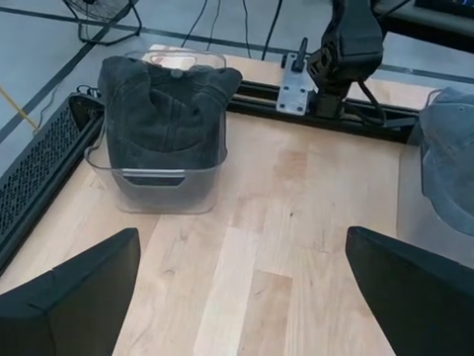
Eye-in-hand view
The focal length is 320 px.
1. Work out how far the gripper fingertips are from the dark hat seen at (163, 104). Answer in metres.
0.337 metres
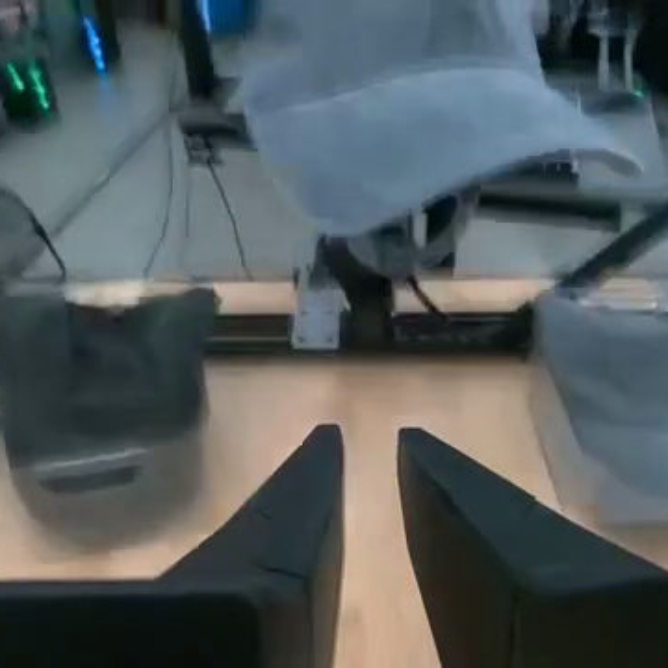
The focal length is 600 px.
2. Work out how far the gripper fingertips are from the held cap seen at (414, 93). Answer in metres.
0.266 metres
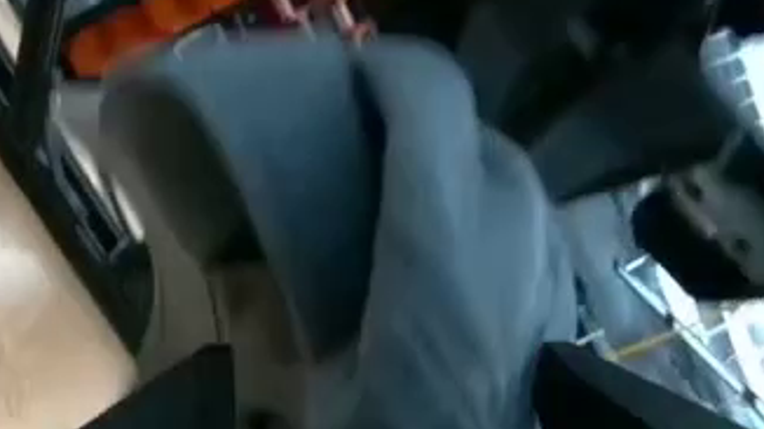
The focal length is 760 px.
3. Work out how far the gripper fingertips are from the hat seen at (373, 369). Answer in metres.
0.016 metres
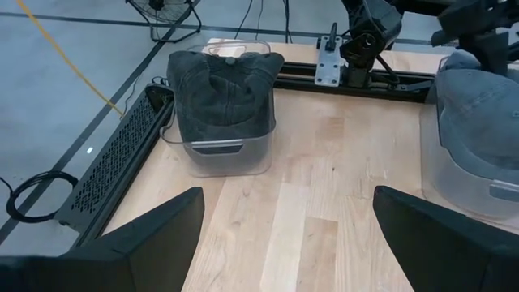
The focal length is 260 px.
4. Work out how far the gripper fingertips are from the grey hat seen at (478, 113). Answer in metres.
0.374 metres
